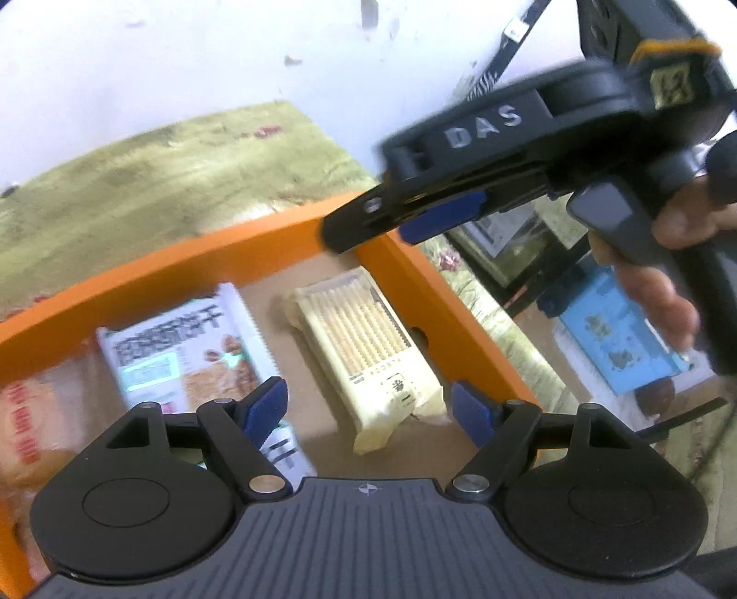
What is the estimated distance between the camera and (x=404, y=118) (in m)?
0.674

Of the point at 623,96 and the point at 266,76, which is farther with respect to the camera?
the point at 266,76

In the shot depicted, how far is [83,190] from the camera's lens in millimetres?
244

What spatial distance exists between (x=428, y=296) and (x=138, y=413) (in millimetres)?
217

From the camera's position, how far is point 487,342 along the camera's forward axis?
241 millimetres

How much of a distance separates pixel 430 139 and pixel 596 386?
165.1 cm

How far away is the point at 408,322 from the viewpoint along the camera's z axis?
0.282 metres

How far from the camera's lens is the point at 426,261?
0.874ft

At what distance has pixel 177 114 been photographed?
34.4 cm

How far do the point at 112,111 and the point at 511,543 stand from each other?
1.582 ft

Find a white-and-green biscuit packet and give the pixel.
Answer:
[184, 346]

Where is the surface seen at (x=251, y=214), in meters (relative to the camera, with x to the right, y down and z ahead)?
(-0.106, -0.080, 0.293)

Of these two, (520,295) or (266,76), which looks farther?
(520,295)

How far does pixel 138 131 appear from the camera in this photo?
0.313 metres

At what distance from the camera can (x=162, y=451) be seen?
0.212 ft

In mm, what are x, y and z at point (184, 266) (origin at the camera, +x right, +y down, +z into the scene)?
(-124, -25, 209)

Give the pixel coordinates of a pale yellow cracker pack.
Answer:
[369, 341]

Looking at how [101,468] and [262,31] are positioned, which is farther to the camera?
[262,31]

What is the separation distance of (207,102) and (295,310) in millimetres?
342
